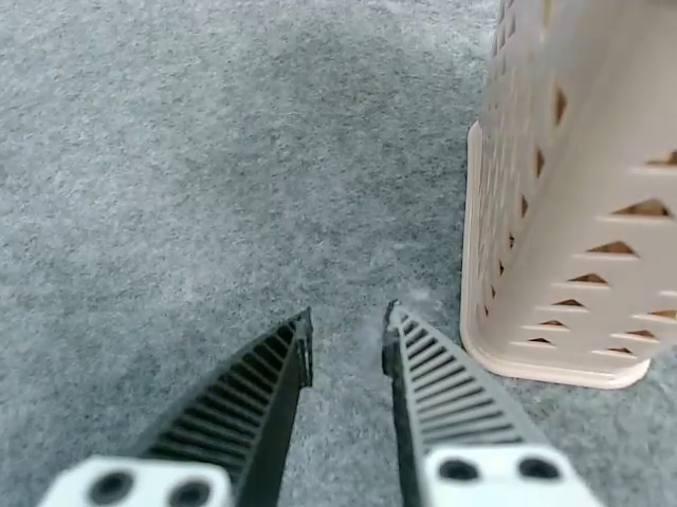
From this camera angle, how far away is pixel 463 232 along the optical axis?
0.22m

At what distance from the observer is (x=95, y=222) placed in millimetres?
246

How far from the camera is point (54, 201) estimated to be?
0.838 feet

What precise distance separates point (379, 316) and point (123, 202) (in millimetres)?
148

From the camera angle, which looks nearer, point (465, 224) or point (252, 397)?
point (252, 397)

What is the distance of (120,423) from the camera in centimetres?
19.1

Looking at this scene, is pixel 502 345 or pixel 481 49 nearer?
pixel 502 345

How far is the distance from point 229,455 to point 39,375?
0.17m

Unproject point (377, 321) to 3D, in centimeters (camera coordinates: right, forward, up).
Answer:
(1.7, 20.4, -3.0)

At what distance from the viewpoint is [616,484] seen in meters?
0.17

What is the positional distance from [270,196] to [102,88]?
14.7 cm

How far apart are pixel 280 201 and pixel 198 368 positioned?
0.297 ft

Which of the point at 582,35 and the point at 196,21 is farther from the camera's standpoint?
the point at 196,21

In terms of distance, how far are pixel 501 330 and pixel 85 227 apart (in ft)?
0.67

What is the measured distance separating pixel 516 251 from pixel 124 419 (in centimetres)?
16.2

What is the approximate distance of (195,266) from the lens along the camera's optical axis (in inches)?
8.93

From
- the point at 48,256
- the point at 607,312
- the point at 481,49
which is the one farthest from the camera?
the point at 481,49

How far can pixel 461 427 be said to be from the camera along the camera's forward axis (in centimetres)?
8.6

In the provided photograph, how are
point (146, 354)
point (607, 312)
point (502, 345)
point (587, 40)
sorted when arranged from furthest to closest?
point (146, 354) → point (502, 345) → point (607, 312) → point (587, 40)

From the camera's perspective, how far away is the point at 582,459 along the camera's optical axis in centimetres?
17.0

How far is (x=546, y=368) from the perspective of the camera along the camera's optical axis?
7.17 inches

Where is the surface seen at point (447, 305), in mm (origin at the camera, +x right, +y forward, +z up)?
(48, 205, -23)

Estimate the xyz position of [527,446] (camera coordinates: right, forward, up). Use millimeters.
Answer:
(31, 79, -32)
